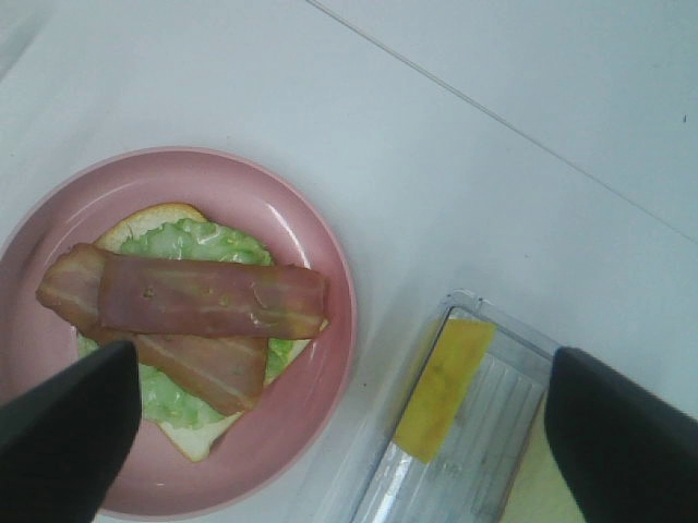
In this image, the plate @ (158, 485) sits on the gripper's left.
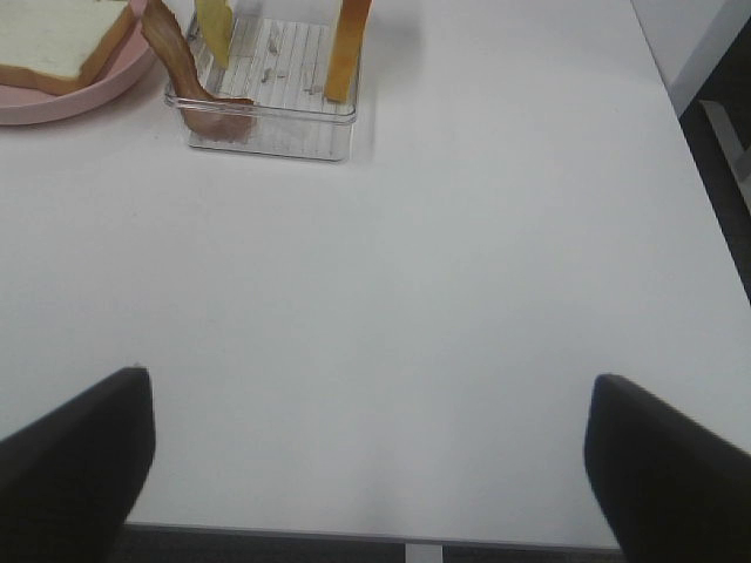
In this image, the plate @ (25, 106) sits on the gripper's left.
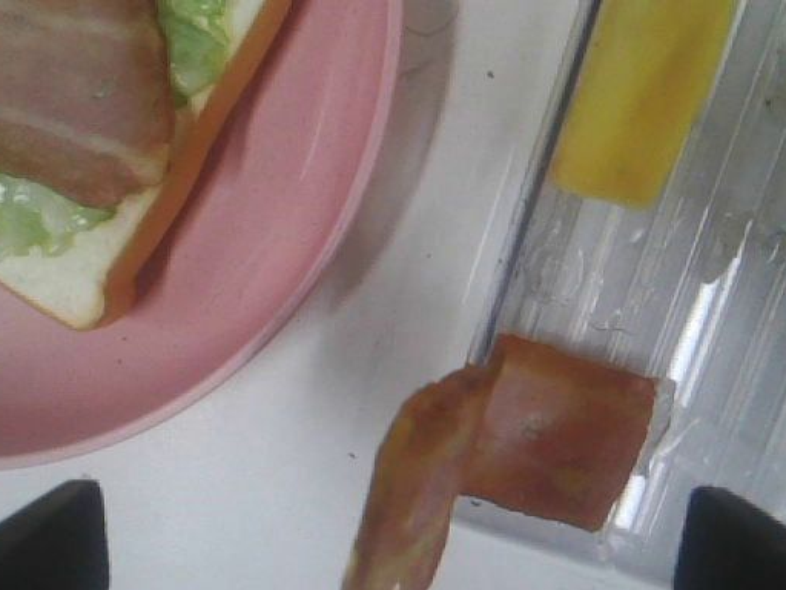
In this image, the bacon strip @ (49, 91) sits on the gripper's left.
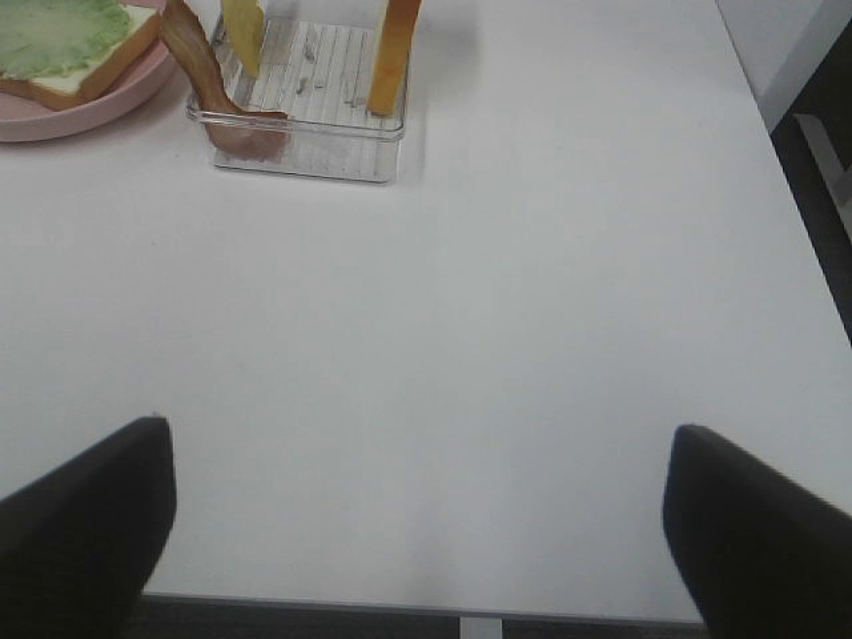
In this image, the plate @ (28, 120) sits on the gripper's left.
